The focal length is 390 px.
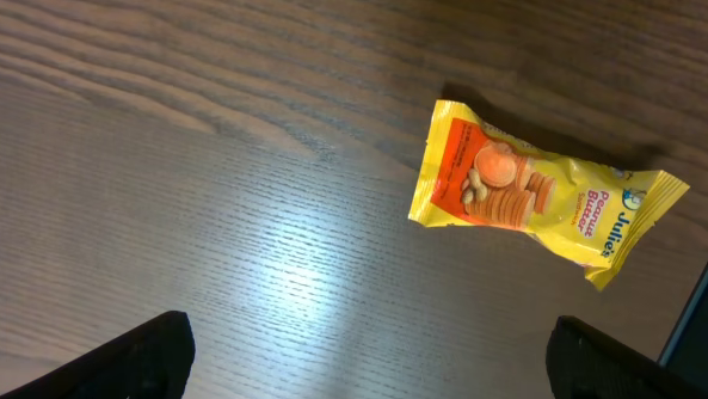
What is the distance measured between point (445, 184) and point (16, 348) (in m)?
0.319

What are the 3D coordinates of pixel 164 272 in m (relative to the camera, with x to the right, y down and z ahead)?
(-0.121, 0.047, 0.251)

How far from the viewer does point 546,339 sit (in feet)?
0.769

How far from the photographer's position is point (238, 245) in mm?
240

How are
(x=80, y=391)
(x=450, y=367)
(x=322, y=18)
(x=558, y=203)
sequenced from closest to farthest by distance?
(x=80, y=391) → (x=558, y=203) → (x=322, y=18) → (x=450, y=367)

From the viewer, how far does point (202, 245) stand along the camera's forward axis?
24.3 centimetres

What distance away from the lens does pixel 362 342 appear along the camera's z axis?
0.816ft

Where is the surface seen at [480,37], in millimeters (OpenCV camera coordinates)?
(64, -82, 193)

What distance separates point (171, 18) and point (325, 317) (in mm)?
193

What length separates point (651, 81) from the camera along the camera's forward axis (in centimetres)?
19.0

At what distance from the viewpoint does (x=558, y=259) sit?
220 millimetres

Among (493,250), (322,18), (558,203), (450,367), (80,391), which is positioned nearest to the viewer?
(80,391)

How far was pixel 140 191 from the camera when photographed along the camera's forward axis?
0.238m

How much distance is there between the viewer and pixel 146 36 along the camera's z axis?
0.212m

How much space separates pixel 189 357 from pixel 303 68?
0.156 meters

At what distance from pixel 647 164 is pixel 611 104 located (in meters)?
0.039

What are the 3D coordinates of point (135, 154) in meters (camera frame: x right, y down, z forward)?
(-0.129, -0.026, 0.231)

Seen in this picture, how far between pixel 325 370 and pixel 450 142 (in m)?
0.170

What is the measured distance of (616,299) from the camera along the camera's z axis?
0.729ft

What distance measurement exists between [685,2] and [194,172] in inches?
10.64

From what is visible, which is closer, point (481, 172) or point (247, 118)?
point (481, 172)

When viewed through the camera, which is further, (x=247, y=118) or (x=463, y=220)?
(x=247, y=118)

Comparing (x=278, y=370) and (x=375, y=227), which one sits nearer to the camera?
(x=375, y=227)
